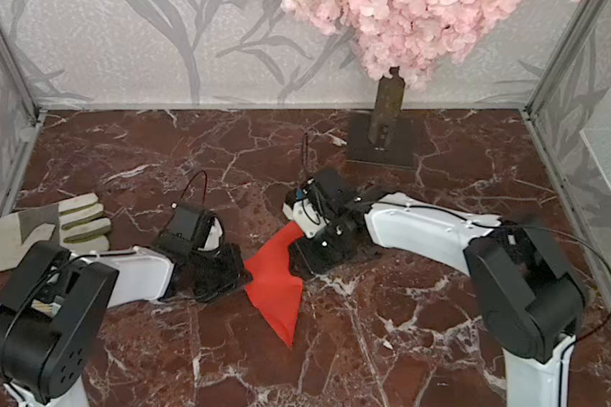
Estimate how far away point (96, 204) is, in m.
1.051
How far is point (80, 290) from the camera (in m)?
0.504
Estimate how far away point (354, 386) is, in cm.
84.0
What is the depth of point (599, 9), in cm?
103.4
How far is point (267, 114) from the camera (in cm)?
122.5
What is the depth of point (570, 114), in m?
1.164
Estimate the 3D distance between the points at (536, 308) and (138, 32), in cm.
89.5
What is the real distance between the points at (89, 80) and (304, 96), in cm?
50.1
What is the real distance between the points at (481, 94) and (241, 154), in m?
0.601
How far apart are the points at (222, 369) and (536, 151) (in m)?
0.820
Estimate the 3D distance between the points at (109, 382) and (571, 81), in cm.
110.5
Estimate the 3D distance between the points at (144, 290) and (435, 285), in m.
0.550
